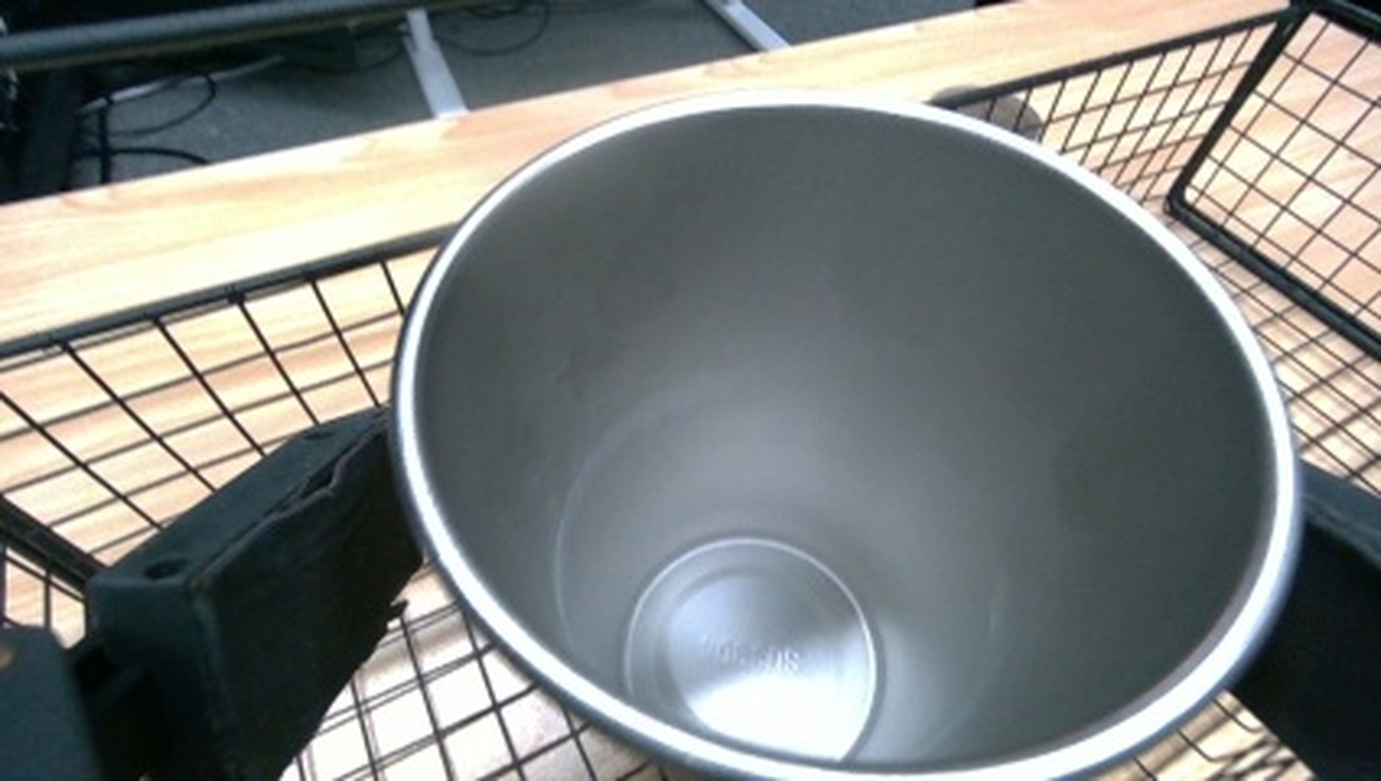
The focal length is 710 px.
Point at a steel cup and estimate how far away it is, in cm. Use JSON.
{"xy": [848, 427], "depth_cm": 13.2}
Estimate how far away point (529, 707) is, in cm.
15.4
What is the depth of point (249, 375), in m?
0.207
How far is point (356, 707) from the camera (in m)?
0.150
